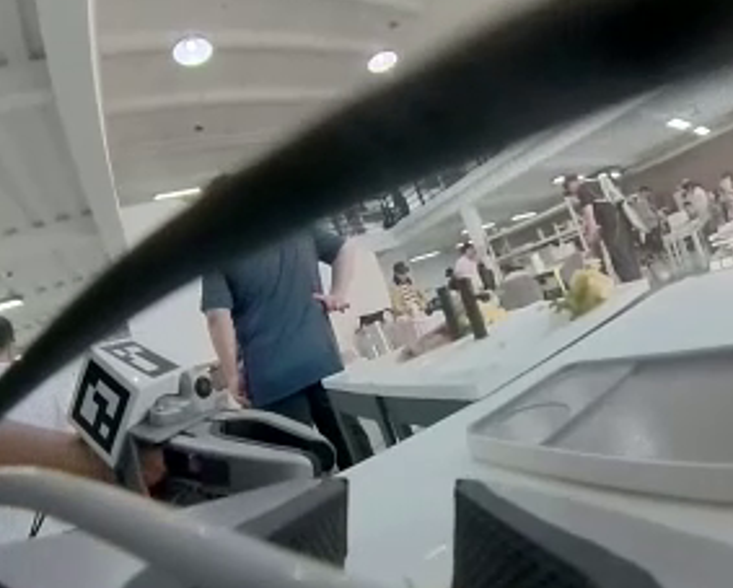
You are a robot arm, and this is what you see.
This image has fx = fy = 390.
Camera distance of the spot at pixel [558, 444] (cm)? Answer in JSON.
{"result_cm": 33.8}
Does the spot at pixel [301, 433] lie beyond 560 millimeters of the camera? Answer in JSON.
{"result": false}
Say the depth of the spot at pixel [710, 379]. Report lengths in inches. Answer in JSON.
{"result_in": 12.3}
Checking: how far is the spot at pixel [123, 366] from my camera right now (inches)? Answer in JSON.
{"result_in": 10.8}
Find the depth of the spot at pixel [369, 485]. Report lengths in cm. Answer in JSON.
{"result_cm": 46.1}
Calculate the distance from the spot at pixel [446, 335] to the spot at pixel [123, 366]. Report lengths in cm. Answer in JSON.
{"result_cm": 104.2}
